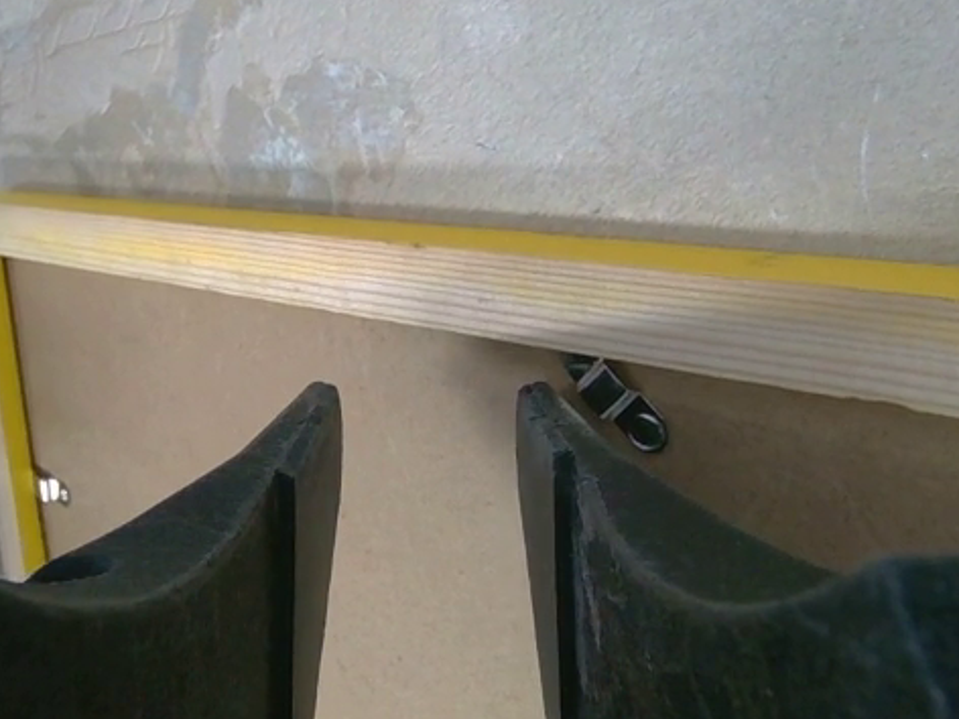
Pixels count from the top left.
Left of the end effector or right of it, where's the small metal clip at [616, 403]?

right

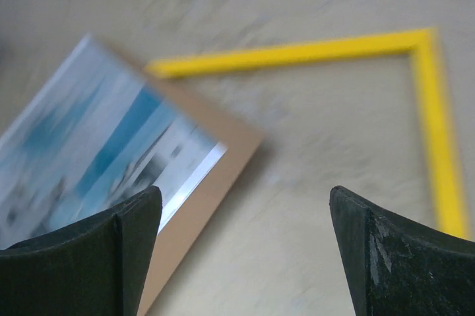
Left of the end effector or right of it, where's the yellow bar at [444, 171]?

right

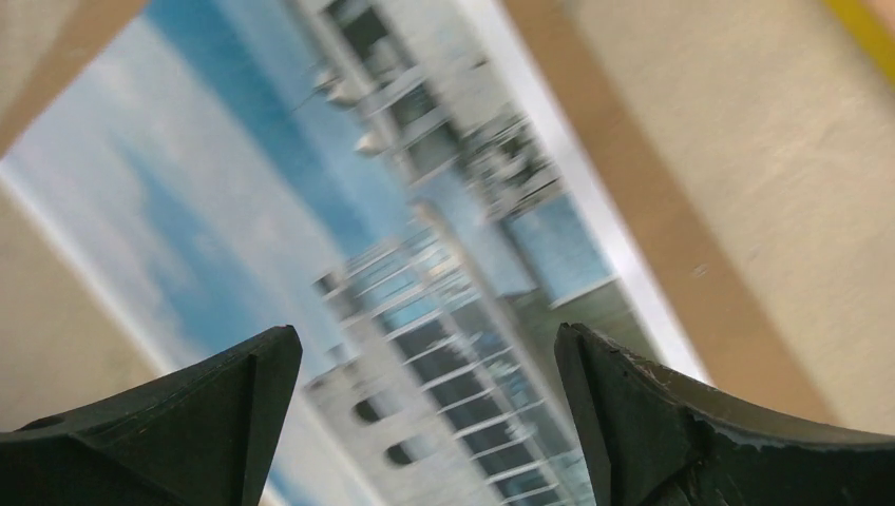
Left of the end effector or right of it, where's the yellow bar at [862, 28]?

right

